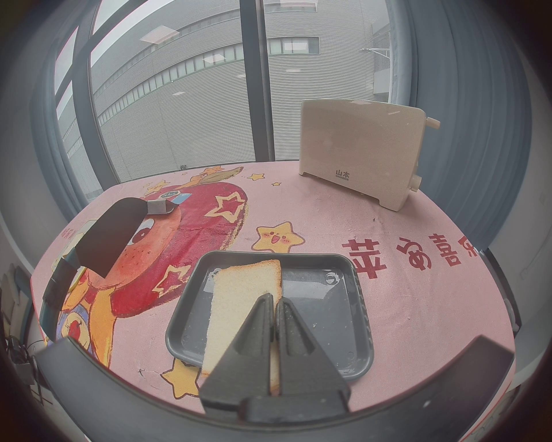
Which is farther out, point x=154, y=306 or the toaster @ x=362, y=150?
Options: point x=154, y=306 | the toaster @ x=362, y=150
the toaster @ x=362, y=150
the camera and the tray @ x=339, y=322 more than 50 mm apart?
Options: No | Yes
Yes
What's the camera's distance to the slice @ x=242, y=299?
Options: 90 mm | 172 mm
90 mm
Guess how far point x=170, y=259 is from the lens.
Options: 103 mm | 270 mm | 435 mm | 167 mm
167 mm
